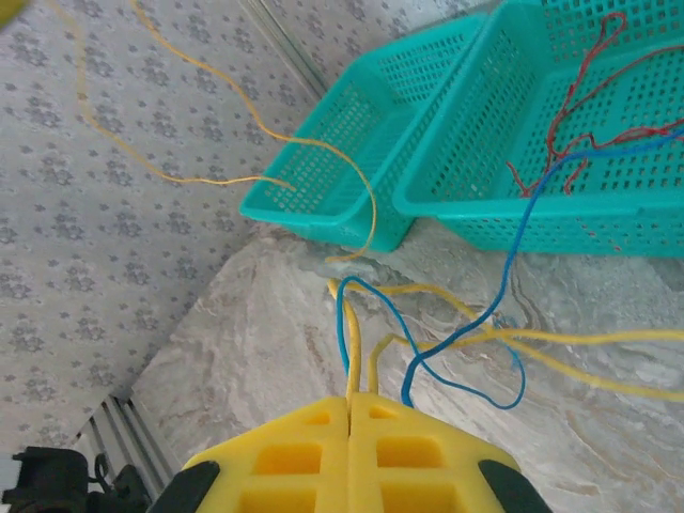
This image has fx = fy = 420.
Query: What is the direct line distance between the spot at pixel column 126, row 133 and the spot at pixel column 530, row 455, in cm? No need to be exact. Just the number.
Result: 73
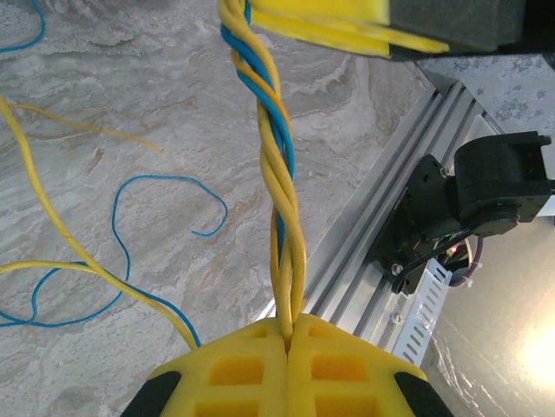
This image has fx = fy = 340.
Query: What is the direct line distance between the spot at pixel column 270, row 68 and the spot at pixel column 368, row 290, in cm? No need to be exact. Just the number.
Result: 32
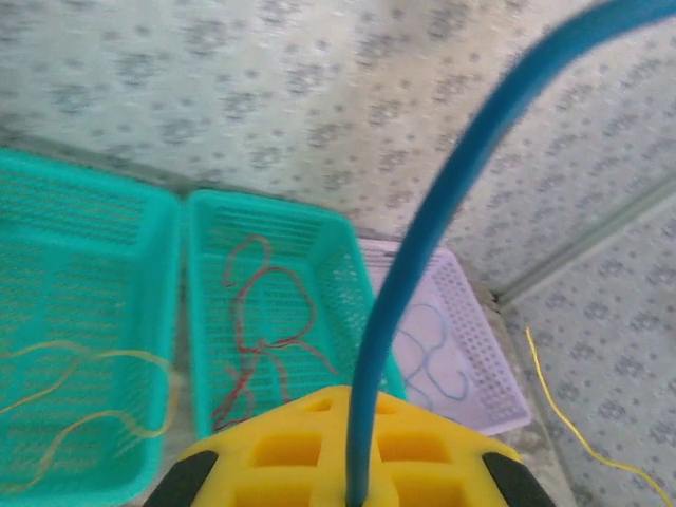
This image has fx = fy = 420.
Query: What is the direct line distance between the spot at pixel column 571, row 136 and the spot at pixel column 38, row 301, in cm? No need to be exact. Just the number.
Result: 76
